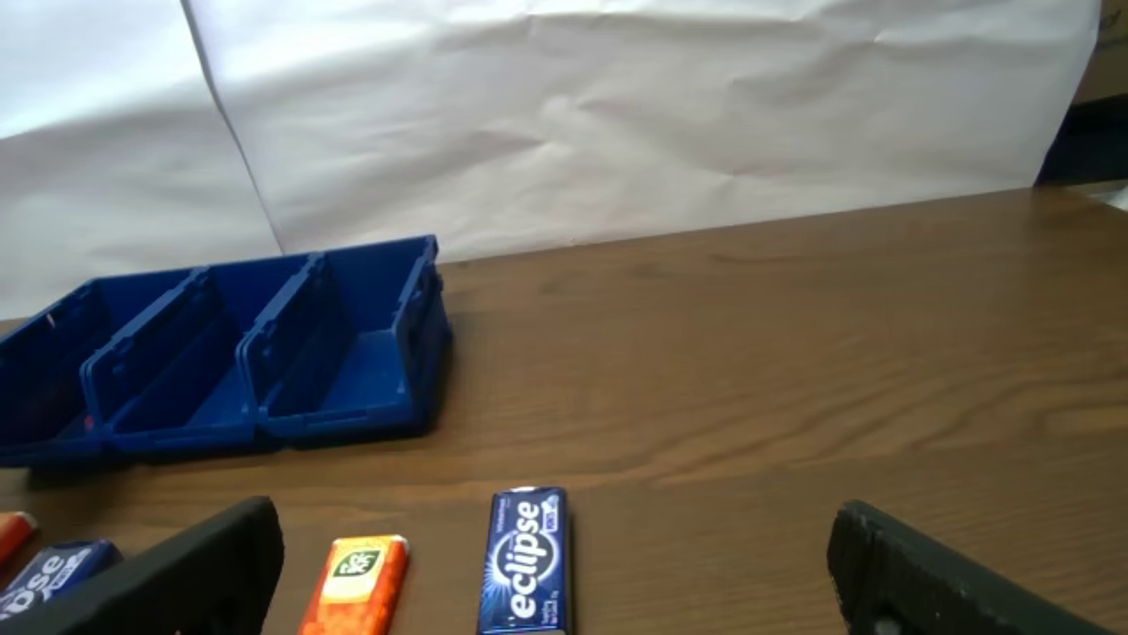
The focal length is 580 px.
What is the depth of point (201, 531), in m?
0.077
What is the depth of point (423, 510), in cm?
32.9
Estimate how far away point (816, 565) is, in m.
0.271
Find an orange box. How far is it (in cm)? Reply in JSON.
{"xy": [349, 609], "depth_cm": 26.3}
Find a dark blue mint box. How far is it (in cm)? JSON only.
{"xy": [526, 591], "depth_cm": 25.3}
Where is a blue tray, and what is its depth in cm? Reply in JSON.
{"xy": [249, 355], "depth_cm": 35.3}
